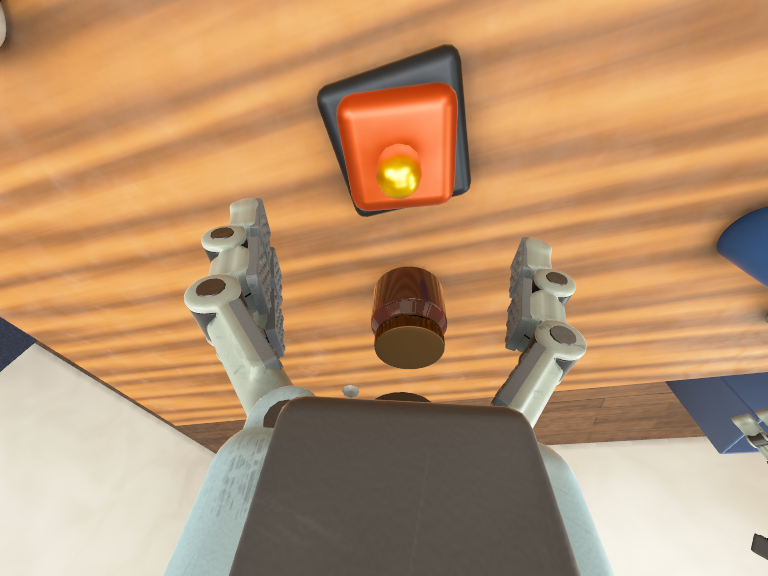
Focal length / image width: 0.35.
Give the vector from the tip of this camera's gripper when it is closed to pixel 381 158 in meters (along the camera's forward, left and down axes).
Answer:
(0.044, 0.007, -0.063)

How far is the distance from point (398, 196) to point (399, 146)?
3.3cm

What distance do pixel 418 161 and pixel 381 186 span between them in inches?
1.09

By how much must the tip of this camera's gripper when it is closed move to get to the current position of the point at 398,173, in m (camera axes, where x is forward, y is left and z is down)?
(0.034, -0.004, -0.049)

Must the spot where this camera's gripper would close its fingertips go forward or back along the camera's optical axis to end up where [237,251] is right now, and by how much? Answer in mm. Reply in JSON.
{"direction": "back", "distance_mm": 45}

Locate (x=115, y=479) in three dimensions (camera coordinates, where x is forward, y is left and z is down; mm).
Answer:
(2032, 1865, 1330)

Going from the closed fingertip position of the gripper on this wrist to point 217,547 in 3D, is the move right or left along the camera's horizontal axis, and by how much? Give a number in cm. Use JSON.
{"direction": "left", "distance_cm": 2.9}

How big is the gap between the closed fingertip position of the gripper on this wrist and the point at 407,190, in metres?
0.059

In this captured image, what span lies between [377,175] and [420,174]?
0.090 feet

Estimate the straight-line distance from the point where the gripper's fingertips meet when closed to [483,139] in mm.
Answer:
168

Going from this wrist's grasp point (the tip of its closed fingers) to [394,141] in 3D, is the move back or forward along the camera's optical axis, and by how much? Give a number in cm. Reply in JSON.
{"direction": "forward", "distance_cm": 6.2}

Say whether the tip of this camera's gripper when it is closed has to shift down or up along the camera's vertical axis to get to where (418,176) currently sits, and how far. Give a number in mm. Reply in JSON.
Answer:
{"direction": "up", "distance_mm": 49}

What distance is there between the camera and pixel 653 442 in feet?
7.225

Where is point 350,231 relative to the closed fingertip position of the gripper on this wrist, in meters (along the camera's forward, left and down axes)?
(0.169, 0.041, -0.040)

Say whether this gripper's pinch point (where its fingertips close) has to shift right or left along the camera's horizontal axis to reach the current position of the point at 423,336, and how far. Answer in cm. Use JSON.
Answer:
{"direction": "right", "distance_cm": 3.3}

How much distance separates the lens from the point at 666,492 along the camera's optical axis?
1.985m

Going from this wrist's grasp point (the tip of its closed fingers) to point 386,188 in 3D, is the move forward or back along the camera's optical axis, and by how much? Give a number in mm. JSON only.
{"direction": "forward", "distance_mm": 41}

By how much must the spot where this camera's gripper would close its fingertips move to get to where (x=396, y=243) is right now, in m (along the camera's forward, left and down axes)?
(0.176, -0.009, -0.028)

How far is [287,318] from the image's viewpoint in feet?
1.340

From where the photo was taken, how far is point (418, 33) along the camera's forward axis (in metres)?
0.206
